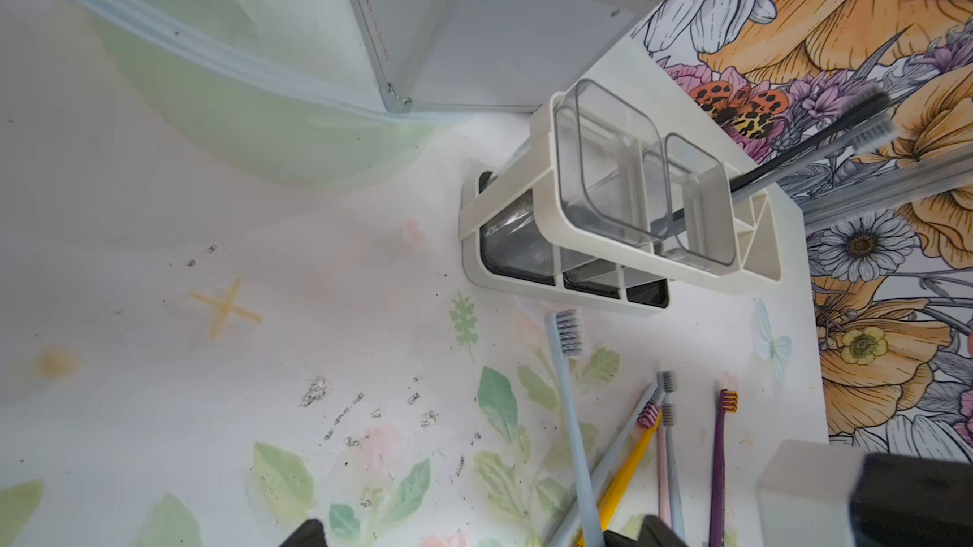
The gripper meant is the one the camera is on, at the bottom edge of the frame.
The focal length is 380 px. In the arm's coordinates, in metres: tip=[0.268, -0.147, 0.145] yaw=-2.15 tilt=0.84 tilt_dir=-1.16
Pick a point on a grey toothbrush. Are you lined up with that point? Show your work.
Grey toothbrush: at (668, 374)
Going straight down, the gripper lands at: (354, 469)
Offset right in the image ≈ 0.293 m
Offset up in the image ≈ 0.060 m
Image right, in the arm's axes = (cos(yaw), sin(yaw)) = (cos(-2.15), sin(-2.15)) = (-0.547, -0.837)
Image up, in the arm's axes = (-sin(yaw), cos(yaw)) = (0.837, -0.547)
Move = offset right * image right + offset up * image up = 0.293 * (-0.547, -0.837) + 0.060 * (0.837, -0.547) = (-0.110, -0.278) m
Target = tip + move = (0.268, -0.147) + (-0.110, -0.278) = (0.158, -0.425) m
Distance to move = sqrt((-0.110)^2 + (-0.278)^2) = 0.299 m
Lined up (within 0.02 m)? 0.299 >= 0.02, so no
